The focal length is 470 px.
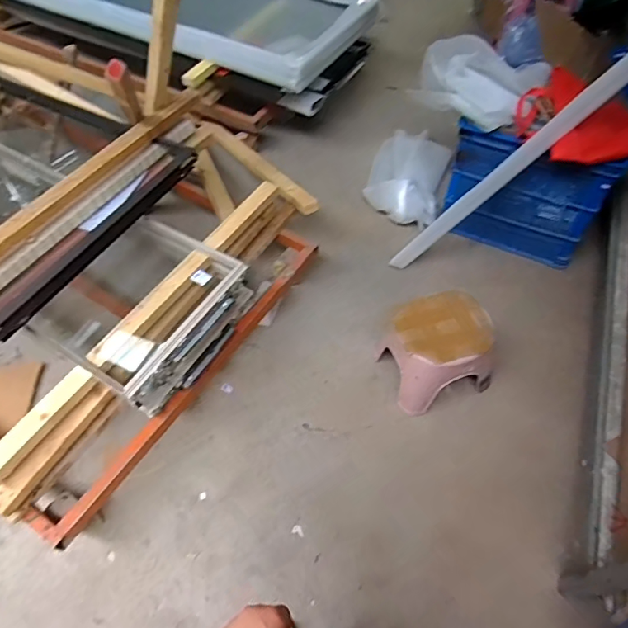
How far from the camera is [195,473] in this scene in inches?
56.86

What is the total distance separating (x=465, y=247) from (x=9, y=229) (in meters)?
1.623

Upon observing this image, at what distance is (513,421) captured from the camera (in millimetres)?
1571

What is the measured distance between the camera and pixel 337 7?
84.34 inches

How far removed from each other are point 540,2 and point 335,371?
1.543m

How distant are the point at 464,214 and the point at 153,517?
4.716ft

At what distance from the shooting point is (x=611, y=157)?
54.46 inches

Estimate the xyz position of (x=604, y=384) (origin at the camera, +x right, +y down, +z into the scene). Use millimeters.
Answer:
(906, 221, 1460)

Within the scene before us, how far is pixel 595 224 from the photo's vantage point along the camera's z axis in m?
1.882

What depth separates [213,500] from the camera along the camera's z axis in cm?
140.1

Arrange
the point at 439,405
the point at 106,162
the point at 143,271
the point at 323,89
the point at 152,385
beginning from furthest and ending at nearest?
the point at 323,89 → the point at 143,271 → the point at 439,405 → the point at 106,162 → the point at 152,385

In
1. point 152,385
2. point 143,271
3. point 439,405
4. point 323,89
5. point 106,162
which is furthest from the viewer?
point 323,89

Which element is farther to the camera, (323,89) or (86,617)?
(323,89)

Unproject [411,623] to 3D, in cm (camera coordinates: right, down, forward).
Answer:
(25.6, 81.5, 123.3)

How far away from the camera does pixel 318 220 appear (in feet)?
6.634

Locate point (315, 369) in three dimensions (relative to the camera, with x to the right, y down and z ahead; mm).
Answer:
(6, 202, 1703)

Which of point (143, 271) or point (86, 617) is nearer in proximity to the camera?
point (86, 617)

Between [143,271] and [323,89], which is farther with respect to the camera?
[323,89]

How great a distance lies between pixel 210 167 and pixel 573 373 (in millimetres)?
1601

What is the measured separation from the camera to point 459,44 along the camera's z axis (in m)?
1.442

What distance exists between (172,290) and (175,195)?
2.604 ft

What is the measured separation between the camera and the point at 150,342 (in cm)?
128.0

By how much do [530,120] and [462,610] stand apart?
57.16 inches
